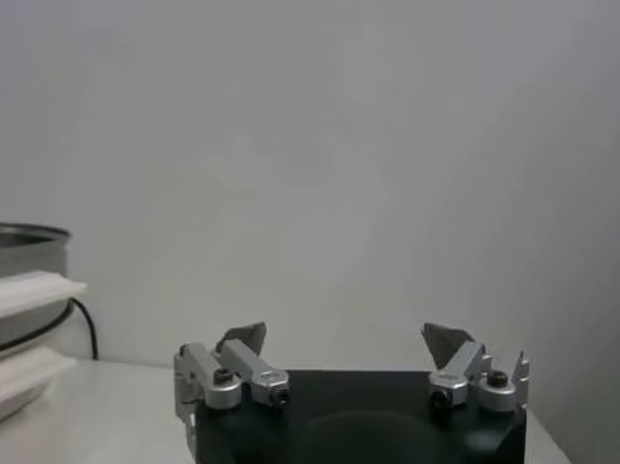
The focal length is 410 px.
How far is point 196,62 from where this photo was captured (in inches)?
23.23

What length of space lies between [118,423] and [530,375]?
52.1 cm

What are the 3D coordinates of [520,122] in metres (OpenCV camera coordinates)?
(0.266, -0.138, 0.509)

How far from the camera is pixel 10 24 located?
0.635 m

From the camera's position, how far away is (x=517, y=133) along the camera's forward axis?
0.511 metres

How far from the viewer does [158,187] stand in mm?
610

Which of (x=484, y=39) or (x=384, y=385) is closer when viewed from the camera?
(x=384, y=385)

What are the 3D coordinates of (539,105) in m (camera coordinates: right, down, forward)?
(0.287, -0.159, 0.503)

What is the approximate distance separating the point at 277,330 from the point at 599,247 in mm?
441

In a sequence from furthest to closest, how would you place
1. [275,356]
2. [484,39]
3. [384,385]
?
[275,356] > [484,39] > [384,385]

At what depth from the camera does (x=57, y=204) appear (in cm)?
63.8

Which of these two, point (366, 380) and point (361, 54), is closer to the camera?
point (366, 380)

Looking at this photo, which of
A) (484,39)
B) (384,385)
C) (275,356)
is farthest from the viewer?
(275,356)

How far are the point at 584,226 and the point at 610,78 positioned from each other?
18.2 centimetres

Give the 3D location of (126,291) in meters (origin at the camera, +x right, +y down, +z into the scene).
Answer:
(-0.275, 0.090, 0.630)

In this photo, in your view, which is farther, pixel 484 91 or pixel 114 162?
pixel 114 162

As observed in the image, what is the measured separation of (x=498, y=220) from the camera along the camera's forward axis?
0.526 metres

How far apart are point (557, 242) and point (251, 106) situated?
1.459 ft

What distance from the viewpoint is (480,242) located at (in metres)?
0.533

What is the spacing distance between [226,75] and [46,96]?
284 mm

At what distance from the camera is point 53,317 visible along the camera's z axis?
36.5 centimetres

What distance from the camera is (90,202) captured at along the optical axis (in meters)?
0.630

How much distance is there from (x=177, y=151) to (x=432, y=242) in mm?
381
